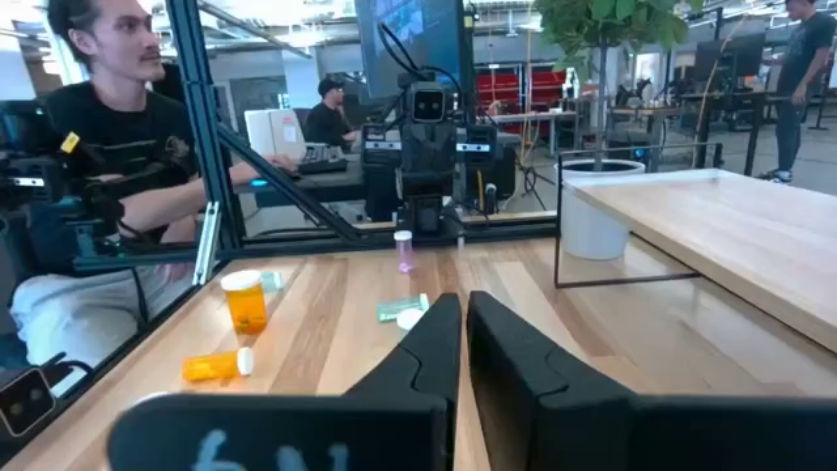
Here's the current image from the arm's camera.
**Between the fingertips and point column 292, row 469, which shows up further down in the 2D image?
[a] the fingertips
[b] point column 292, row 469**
b

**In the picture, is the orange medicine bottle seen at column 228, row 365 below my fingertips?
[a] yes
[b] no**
a

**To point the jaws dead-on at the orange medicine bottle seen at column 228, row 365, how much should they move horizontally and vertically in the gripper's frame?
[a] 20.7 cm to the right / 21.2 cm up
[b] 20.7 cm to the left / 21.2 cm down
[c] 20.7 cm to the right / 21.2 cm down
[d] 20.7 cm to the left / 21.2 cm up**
b

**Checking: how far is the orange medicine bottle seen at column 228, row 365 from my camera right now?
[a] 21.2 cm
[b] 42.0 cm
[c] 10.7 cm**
b

